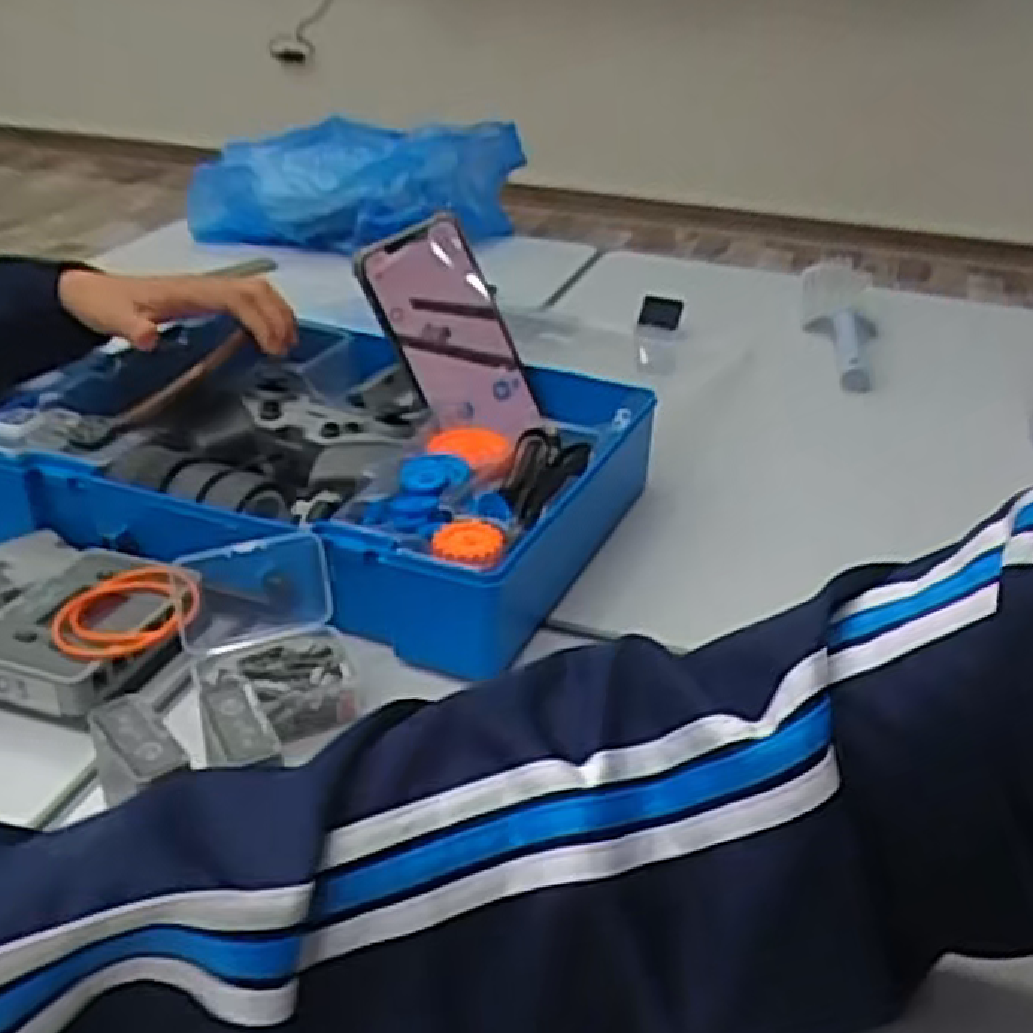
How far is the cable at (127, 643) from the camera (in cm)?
57.2
